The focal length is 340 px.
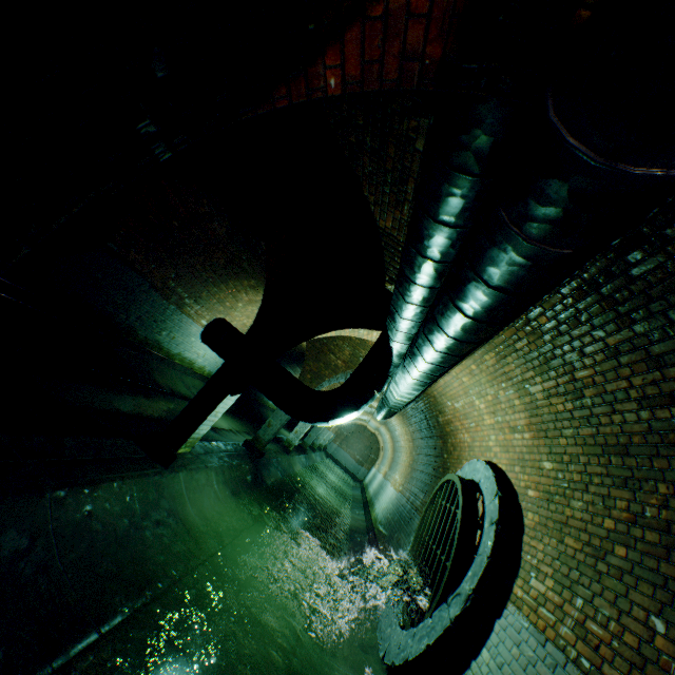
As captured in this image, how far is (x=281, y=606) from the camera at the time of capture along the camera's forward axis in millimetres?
5227

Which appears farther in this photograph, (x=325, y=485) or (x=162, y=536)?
(x=325, y=485)

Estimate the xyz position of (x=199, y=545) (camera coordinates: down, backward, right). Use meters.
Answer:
(2.96, -4.79, -1.95)

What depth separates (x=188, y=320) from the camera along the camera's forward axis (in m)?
11.8

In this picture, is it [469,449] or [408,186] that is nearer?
[408,186]

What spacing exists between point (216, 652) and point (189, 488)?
2433mm

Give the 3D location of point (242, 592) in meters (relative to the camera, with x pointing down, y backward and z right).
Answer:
(3.64, -4.83, -1.37)

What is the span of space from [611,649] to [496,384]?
3151mm

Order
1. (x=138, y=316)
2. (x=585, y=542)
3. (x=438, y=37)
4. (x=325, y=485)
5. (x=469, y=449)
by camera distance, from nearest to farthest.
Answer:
1. (x=438, y=37)
2. (x=585, y=542)
3. (x=469, y=449)
4. (x=138, y=316)
5. (x=325, y=485)

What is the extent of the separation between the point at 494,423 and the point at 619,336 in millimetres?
3272

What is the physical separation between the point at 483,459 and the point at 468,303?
4912 millimetres

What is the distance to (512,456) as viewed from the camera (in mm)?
5168

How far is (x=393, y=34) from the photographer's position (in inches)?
52.4

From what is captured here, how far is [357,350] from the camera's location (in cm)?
959

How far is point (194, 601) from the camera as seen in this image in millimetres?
4000

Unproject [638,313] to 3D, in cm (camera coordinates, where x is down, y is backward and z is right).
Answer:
(-18, -258, 230)

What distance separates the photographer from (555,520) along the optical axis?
3846mm

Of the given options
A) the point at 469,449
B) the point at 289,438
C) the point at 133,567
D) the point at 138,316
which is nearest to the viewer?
the point at 133,567

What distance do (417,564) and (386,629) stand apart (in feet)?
3.92

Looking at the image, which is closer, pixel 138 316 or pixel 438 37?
pixel 438 37

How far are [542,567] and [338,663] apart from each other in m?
3.14

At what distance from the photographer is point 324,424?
236 inches

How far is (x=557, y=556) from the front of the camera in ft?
11.7
